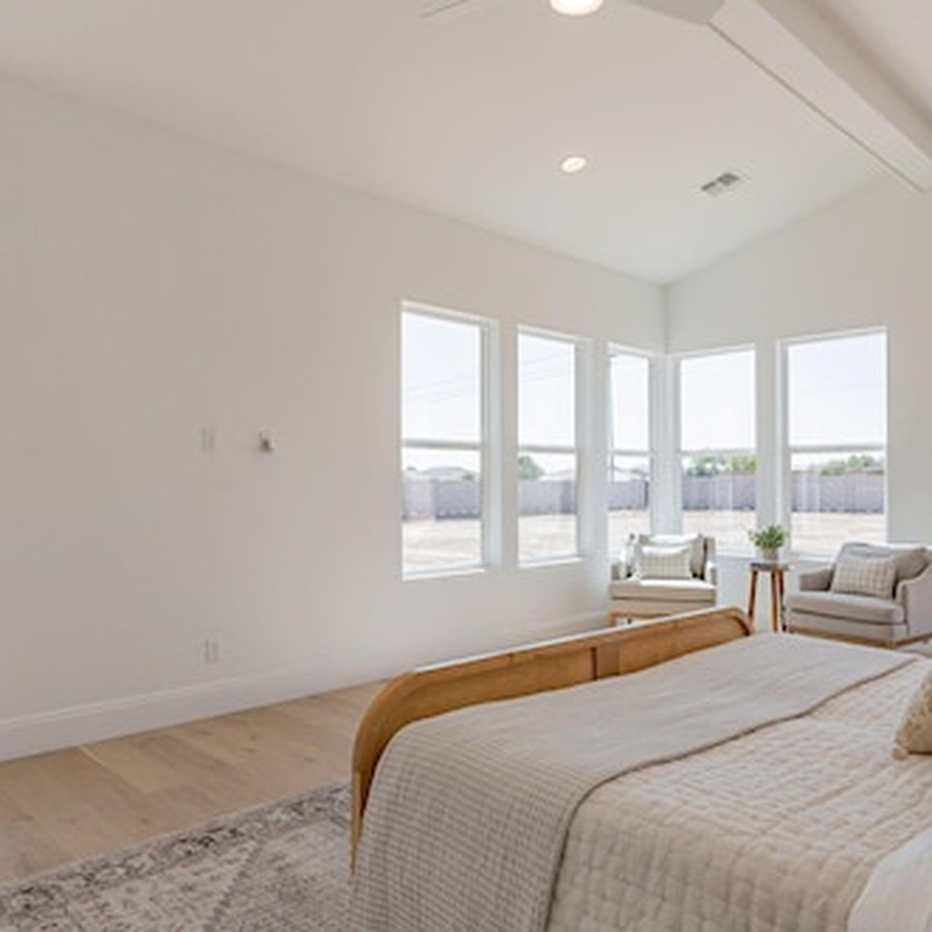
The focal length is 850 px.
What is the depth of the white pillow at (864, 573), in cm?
503.1
